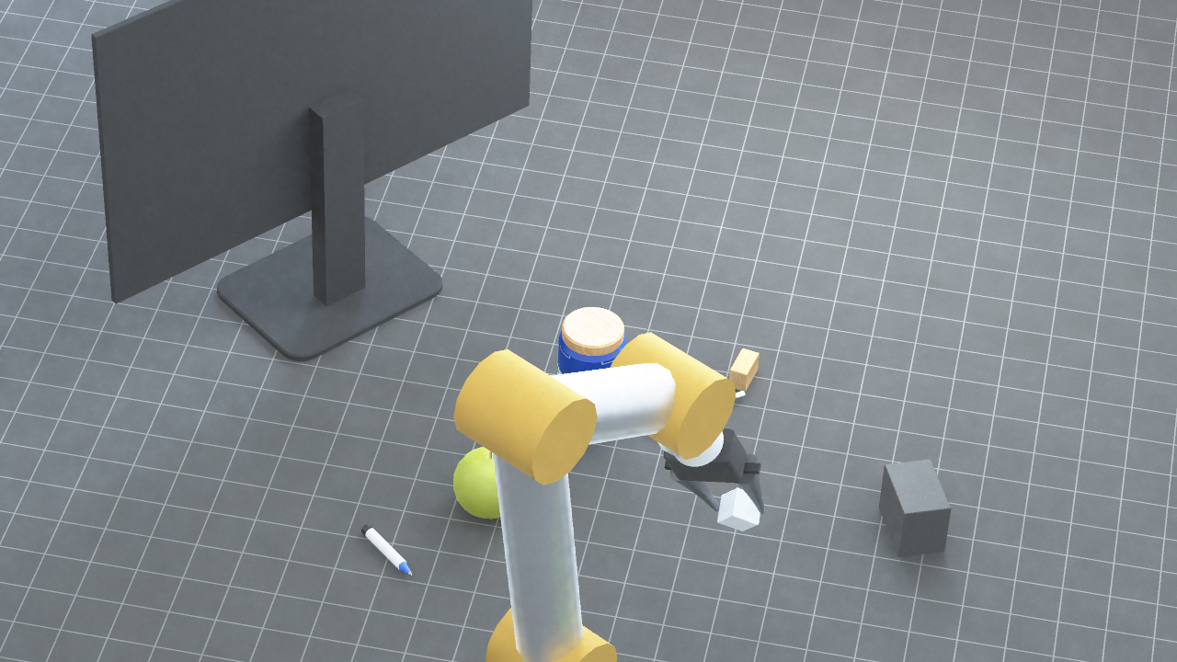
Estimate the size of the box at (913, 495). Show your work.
Real span ~ 9.8 cm
Endpoints: (909, 461), (920, 553)
Span in the image = sqrt((920 - 909)**2 + (553 - 461)**2) = 93 px
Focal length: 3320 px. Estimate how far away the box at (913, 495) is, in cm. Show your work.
Depth = focal length * real span / span in the image = 3320 * 9.8 / 93 = 349.8 cm
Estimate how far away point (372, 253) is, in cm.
384.4
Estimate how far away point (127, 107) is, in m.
3.421
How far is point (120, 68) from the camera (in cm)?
338.5
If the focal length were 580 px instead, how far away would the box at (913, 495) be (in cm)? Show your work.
Depth = focal length * real span / span in the image = 580 * 9.8 / 93 = 61.1 cm
